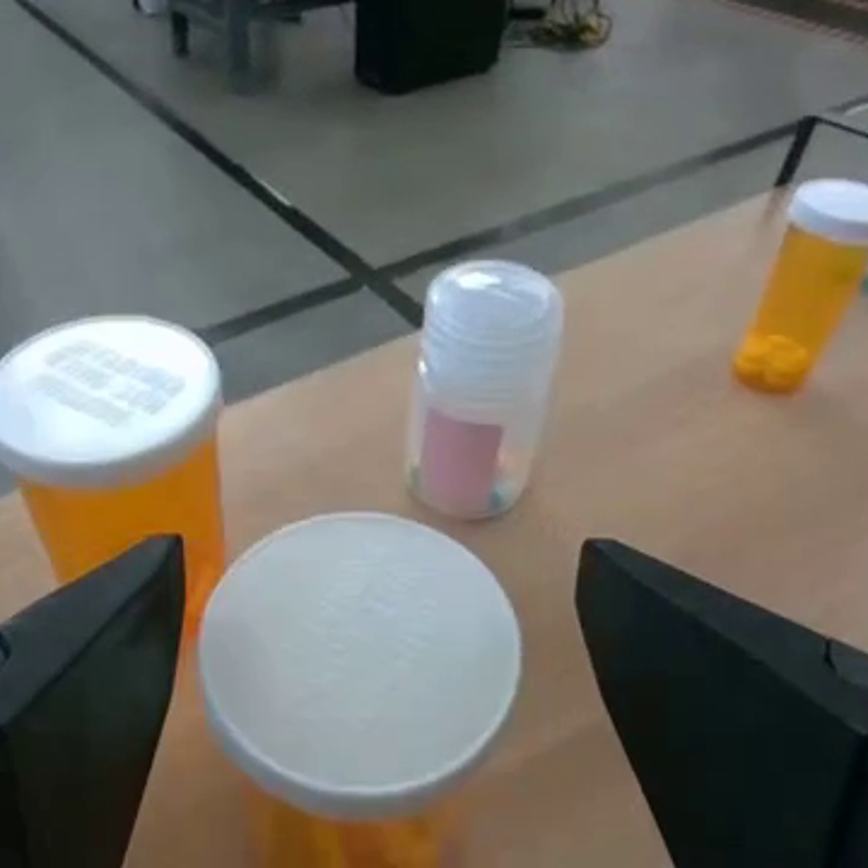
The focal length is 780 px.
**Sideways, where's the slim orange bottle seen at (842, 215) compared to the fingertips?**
Around 130 mm right.

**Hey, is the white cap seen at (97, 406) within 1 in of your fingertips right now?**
Nope

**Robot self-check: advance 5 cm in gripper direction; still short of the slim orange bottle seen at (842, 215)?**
Yep

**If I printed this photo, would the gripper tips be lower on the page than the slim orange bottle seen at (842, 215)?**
Yep.

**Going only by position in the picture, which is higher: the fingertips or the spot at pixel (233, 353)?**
In the picture, the spot at pixel (233, 353) appears higher than the fingertips.

